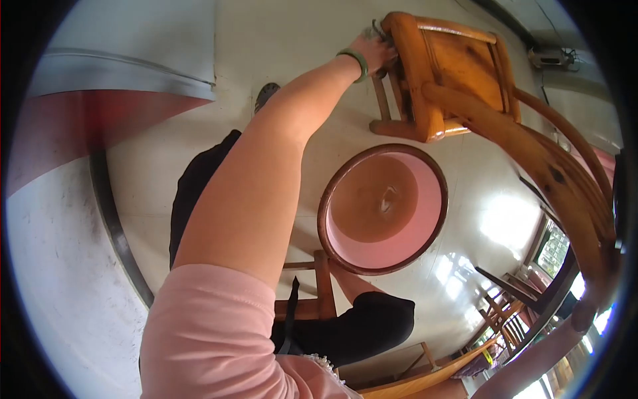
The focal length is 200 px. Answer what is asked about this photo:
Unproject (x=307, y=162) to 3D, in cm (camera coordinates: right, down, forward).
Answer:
(-3.4, -11.9, 63.8)

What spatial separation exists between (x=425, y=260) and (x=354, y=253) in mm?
474

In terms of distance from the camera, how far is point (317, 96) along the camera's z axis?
0.21 meters

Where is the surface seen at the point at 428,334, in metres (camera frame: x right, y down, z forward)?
(0.837, 1.024, 1.137)

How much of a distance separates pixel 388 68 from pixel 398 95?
0.06 metres

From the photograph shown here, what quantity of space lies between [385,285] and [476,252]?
0.56 m

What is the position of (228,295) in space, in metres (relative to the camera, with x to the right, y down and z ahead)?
(-0.047, 0.050, 0.092)

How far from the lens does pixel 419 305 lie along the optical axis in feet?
3.27

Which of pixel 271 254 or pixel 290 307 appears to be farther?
pixel 290 307

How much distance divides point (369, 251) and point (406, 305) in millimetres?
217

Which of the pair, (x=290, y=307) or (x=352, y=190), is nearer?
(x=290, y=307)

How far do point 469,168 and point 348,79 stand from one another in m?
0.73

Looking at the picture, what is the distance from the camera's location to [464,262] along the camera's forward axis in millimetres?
1886

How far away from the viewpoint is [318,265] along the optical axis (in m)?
0.68

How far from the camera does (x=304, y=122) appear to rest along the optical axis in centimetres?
20.6

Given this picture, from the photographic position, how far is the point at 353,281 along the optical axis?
0.61m

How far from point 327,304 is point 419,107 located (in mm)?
522

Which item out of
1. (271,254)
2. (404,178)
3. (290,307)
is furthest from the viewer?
(404,178)

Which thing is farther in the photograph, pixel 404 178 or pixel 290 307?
pixel 404 178

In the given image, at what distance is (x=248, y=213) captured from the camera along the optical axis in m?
0.13

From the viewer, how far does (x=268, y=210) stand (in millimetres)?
137

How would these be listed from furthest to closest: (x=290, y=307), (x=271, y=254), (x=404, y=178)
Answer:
(x=404, y=178), (x=290, y=307), (x=271, y=254)

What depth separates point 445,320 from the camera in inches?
46.05
